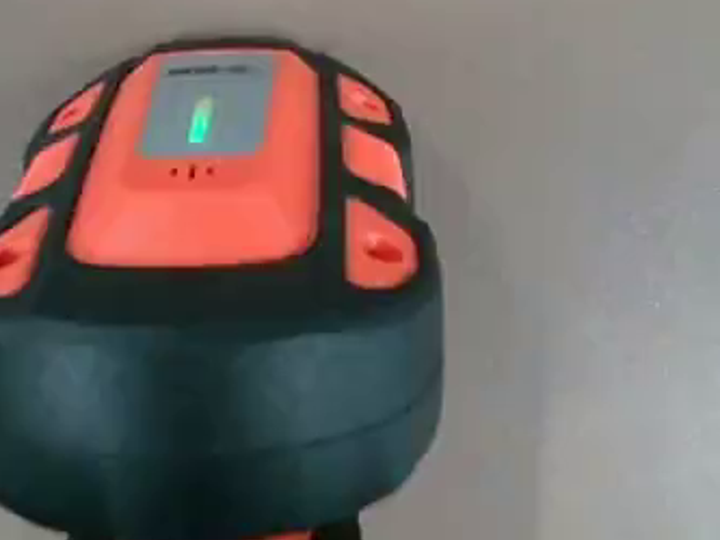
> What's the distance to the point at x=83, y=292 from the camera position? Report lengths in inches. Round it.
About 4 inches
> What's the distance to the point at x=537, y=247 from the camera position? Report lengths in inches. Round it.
About 7 inches
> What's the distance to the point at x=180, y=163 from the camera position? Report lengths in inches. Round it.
About 5 inches
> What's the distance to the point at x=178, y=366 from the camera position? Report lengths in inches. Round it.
About 4 inches
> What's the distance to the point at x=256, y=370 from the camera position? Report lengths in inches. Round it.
About 4 inches
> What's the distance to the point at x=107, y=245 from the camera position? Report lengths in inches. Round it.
About 4 inches
